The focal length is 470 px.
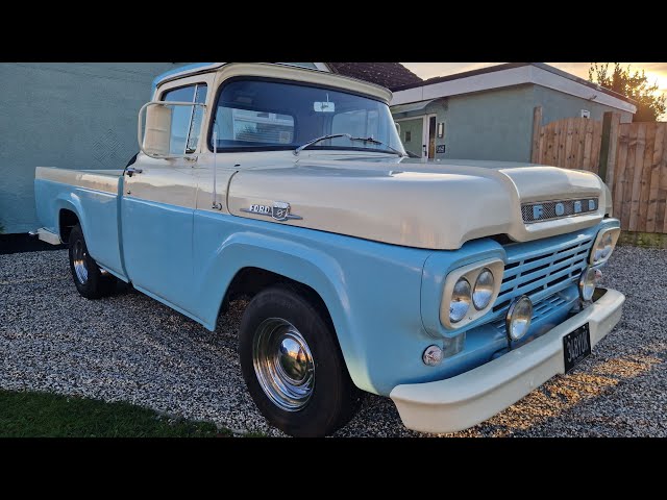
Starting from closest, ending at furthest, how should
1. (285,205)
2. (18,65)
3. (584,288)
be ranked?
(285,205), (584,288), (18,65)

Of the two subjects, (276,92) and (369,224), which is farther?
(276,92)

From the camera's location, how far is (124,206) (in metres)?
3.84

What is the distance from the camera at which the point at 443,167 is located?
245 centimetres

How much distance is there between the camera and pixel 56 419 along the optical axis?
2.70 m

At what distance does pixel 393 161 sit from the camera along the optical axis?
2883 mm

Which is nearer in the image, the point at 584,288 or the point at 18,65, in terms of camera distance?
the point at 584,288

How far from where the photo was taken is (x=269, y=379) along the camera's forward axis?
2.62m

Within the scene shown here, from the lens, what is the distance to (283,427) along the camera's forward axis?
2.46 meters

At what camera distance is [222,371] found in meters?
3.36

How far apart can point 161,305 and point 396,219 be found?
3.66 meters

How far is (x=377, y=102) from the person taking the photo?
3.74 metres

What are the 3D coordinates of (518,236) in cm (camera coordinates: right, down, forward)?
(83, -6, 211)

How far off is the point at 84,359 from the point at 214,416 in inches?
56.0

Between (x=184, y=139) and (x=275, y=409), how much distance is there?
80.0 inches

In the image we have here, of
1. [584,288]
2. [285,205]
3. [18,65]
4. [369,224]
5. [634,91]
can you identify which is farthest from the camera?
[634,91]

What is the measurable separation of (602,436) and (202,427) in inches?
87.3

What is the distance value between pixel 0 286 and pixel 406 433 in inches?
205

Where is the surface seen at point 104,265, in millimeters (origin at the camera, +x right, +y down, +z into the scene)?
(-2113, 140, 4336)

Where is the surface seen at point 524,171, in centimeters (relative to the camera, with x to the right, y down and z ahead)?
(95, -39, 234)

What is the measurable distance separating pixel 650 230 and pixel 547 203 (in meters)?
6.63

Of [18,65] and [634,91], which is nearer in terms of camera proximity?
[18,65]

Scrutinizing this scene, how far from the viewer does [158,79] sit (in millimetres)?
3910
